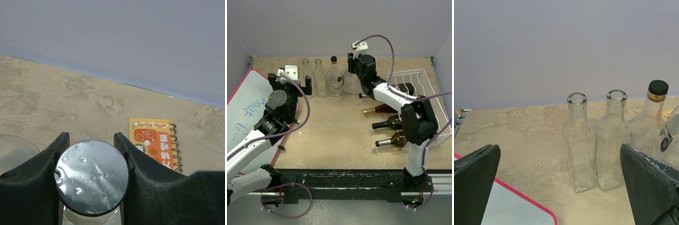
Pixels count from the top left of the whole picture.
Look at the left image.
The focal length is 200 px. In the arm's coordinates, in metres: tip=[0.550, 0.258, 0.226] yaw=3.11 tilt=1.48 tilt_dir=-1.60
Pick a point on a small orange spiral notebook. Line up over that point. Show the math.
Small orange spiral notebook: pixel (154, 141)
Spot straight below the gripper: (92, 196)
Error right in the picture ≈ 0.107 m
Error up in the picture ≈ 0.090 m
Picture right, in the arm's axes = (cos(yaw), sin(yaw)) = (cos(3.11), sin(3.11)) = (-1.000, 0.032)
Picture up, in the arm's axes = (-sin(yaw), cos(yaw)) = (-0.032, -1.000)
Move = error right * picture right + error up * picture up = 0.107 * (-1.000, 0.032) + 0.090 * (-0.032, -1.000) = (-0.110, -0.087) m
Target = tip + move = (0.550, 0.258) + (-0.110, -0.087) = (0.440, 0.171) m
Length of the move = sqrt((-0.110)^2 + (-0.087)^2) = 0.140 m
Lined up before moving (within 0.02 m)? 0.140 >= 0.02, so no
